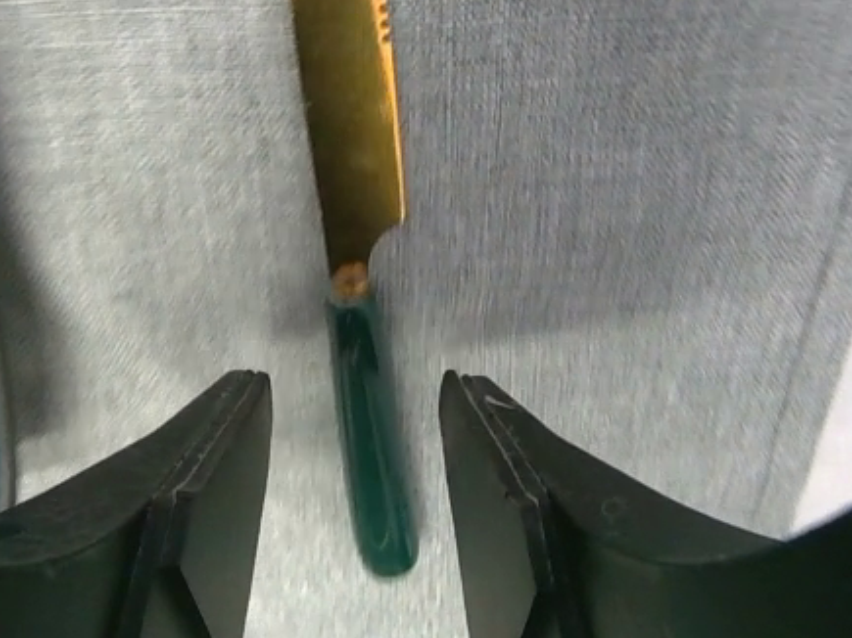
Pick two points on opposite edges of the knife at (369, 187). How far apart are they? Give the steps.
Actual size ≈ 1.6 cm
Edges: (317, 194), (403, 184)
Apparent size = √((403 - 317)² + (194 - 184)²) = 87 px
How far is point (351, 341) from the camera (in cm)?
15.7
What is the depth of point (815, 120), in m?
0.136
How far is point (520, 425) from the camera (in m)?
0.108
